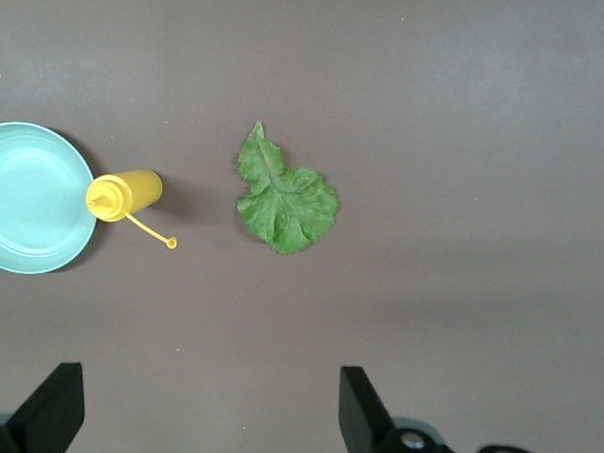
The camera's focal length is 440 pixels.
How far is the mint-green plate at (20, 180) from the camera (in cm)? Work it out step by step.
True size: about 19.6 cm
Edges: (15, 123), (27, 273)
Size in pixels = sqrt((27 - 15)^2 + (273 - 123)^2) = 150 px
Depth = focal length * true size / size in pixels = 440 * 19.6 / 150 = 57.5 cm
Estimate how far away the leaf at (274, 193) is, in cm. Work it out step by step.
True size: about 14.4 cm
Edges: (238, 161), (321, 235)
Size in pixels = sqrt((321 - 238)^2 + (235 - 161)^2) = 111 px
Depth = focal length * true size / size in pixels = 440 * 14.4 / 111 = 57.1 cm
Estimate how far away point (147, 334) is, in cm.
61.3
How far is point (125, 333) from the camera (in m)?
0.614
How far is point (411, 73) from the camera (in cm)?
53.8
